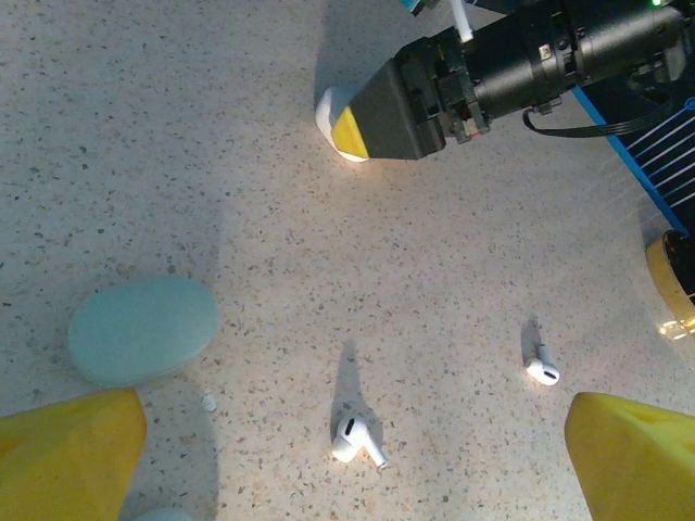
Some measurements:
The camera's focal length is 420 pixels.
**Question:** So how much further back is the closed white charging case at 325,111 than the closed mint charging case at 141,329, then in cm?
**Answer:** 13.7

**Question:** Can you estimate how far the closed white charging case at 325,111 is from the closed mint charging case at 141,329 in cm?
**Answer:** 20.7

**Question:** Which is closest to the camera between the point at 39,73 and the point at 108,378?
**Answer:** point at 108,378

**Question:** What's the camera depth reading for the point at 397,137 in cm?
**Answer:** 25.7

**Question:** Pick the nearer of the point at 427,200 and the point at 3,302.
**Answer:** point at 3,302

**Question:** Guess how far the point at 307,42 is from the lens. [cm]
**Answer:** 37.9

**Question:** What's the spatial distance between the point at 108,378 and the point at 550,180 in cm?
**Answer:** 46.1

